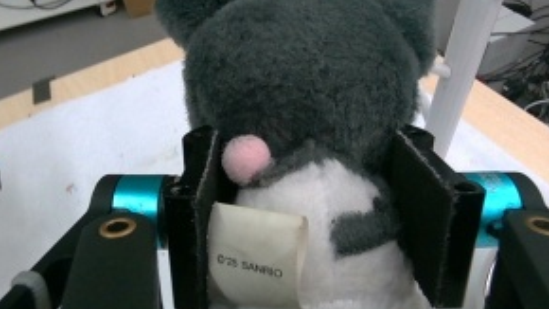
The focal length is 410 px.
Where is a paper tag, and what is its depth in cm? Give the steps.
Pixel: (256, 237)
Opposite edges: (252, 304), (259, 211)
Size in pixels = sqrt((259 - 252)^2 + (304 - 211)^2) = 93 px
Real size ≈ 1.6 cm
Depth = focal length * real size / size in pixels = 410 * 1.6 / 93 = 7.1 cm
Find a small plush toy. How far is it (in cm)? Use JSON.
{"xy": [307, 91], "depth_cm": 7.7}
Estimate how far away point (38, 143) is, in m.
0.430
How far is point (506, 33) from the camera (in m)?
1.304
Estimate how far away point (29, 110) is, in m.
0.492
